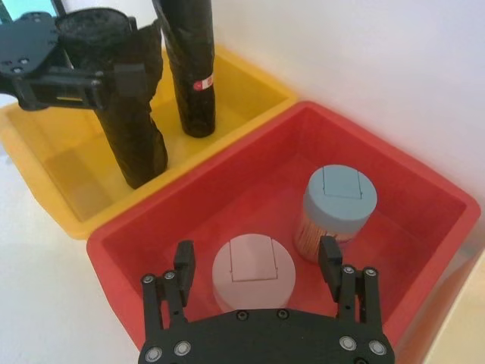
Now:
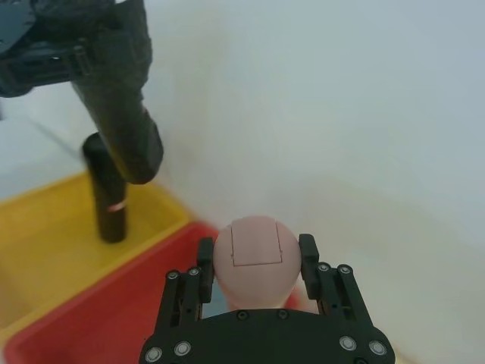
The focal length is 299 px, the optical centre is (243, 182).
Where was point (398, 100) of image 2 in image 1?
out of view
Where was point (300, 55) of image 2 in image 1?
out of view
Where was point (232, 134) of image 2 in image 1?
out of view
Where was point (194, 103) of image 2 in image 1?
out of view
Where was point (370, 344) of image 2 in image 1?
on the gripper
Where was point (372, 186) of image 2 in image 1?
out of view
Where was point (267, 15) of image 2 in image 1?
out of view
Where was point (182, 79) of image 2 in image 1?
out of view
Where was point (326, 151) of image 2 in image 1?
out of view
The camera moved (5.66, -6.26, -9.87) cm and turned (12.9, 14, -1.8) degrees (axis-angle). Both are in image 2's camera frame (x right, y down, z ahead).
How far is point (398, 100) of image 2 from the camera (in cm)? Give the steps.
Same point in image 1: out of view, so can't triangulate
Depth by eye ≈ 22.8 cm
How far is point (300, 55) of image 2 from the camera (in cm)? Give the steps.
Same point in image 1: out of view, so can't triangulate
Depth by eye ≈ 25.9 cm
